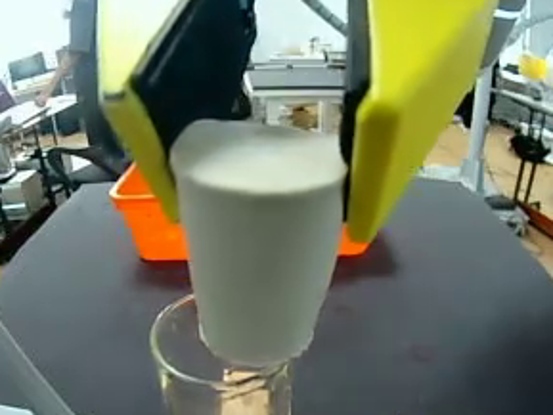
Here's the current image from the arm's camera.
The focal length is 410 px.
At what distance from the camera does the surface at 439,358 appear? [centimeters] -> 31.4 cm
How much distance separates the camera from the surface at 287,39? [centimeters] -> 479.6 cm
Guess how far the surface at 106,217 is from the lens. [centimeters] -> 55.9 cm
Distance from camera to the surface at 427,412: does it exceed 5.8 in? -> Yes
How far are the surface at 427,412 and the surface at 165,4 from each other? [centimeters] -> 30.4 cm
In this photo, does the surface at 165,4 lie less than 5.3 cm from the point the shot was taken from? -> No
